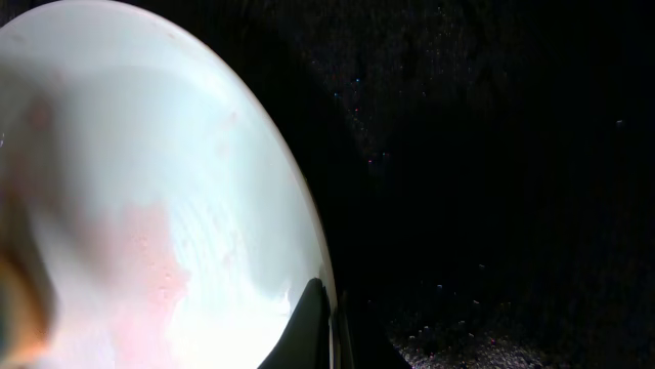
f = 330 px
From the viewpoint of this photo, the point at x=263, y=281 is 11 centimetres away.
From the viewpoint of this photo, the plate at x=154, y=133 is 12 centimetres away.
From the viewpoint of this photo, the point at x=68, y=119 is 13 centimetres away.
From the viewpoint of this photo, the point at x=395, y=59 is 9 centimetres away.
From the viewpoint of this photo, the point at x=630, y=344 is 8 centimetres away.
From the viewpoint of this photo, the point at x=44, y=322 is 14 centimetres away.
Measured point to point, the point at x=395, y=59 and the plate at x=154, y=133 are 9 centimetres apart.
Along the camera's viewing axis, the point at x=636, y=346 is 8 centimetres out.
